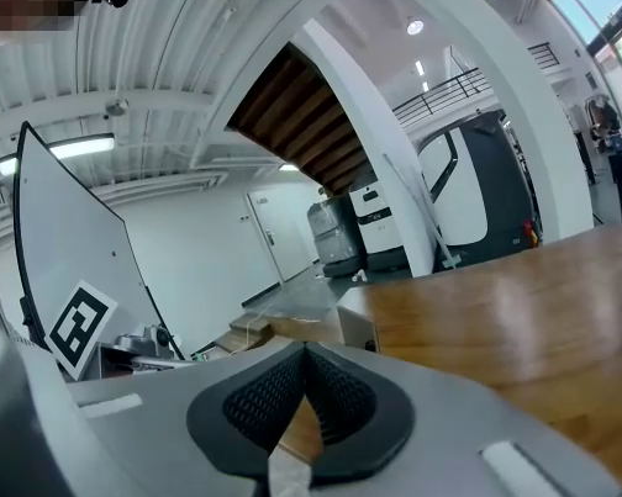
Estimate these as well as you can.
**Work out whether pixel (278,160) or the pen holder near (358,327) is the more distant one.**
Pixel (278,160)

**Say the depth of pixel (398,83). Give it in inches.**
172.8 in

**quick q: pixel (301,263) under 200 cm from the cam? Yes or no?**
No

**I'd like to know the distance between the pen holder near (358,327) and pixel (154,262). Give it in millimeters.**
3106 mm

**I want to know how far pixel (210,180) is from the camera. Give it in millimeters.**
2845 mm

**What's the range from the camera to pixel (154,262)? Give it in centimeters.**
225.3 cm

